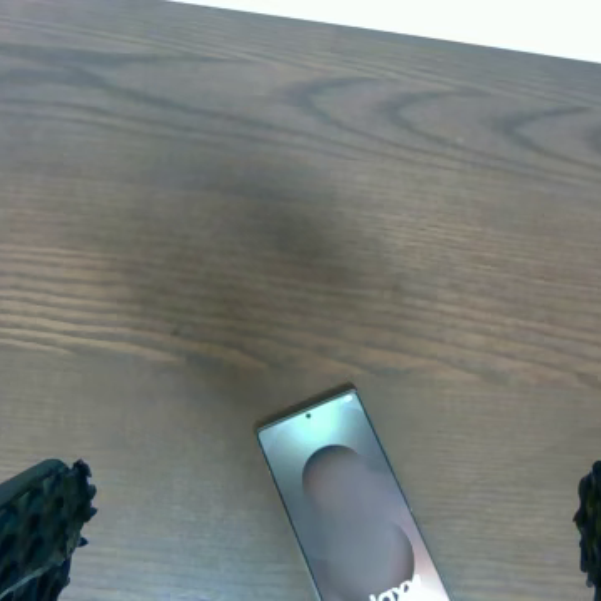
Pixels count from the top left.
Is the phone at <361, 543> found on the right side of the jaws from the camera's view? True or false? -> true
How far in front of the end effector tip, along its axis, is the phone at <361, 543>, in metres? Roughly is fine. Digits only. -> 0.18
